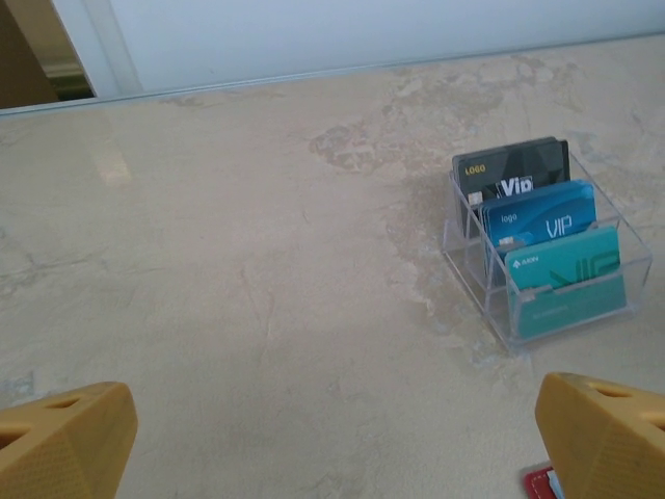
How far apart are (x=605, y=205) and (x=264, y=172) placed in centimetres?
31.2

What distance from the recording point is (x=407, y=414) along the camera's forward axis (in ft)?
0.793

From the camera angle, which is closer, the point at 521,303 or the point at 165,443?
the point at 165,443

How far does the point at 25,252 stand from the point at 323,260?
0.246 m

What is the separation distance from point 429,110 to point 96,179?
1.184 feet

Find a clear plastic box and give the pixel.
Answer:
[470, 255]

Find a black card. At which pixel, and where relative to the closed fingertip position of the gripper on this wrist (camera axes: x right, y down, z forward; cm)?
[520, 175], offset (13.8, -8.6, 19.7)

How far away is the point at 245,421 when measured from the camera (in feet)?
0.787

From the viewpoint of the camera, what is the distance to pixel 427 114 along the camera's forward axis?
17.96 inches

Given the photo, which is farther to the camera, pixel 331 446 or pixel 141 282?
pixel 141 282

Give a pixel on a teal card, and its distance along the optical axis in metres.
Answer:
(566,279), 0.266 metres

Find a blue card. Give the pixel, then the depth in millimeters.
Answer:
[540,220], 278 millimeters

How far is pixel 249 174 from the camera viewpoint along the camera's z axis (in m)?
0.391

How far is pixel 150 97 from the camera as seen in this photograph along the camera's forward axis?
0.494m

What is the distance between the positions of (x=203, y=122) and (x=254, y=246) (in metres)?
0.202

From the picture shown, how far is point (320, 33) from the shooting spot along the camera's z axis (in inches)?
22.69

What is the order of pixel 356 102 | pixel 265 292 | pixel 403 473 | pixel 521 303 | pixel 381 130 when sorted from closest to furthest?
pixel 403 473 → pixel 521 303 → pixel 265 292 → pixel 381 130 → pixel 356 102

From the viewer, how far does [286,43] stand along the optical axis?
1.892 feet

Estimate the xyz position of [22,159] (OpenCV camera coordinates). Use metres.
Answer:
(-0.316, -0.090, 0.413)

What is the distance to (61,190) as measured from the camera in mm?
380

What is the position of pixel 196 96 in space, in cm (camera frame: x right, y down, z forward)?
(-16.0, -18.4, 49.2)
